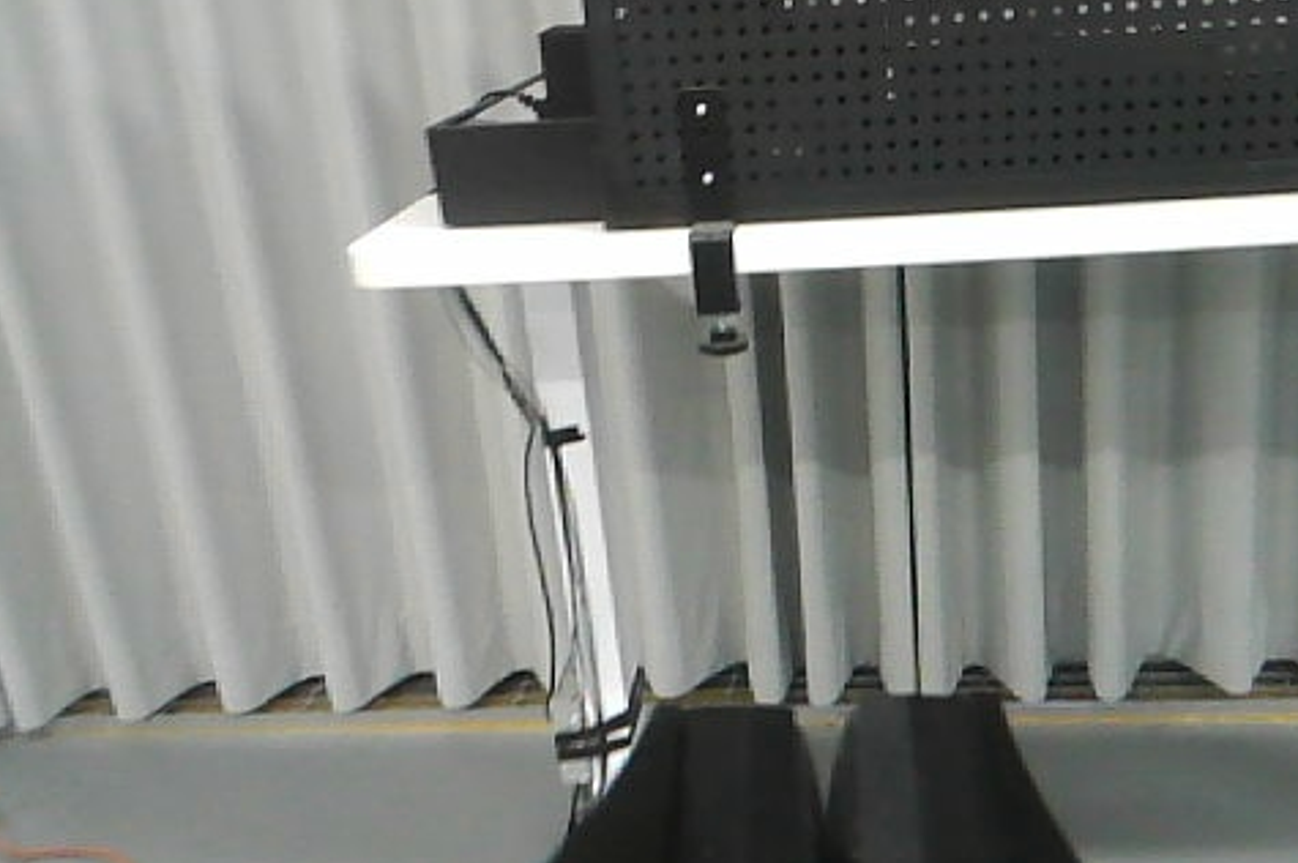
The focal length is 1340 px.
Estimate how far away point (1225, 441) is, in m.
1.702
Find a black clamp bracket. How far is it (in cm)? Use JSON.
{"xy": [703, 126], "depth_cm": 91.1}
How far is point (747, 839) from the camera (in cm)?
9.8
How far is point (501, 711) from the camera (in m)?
1.916
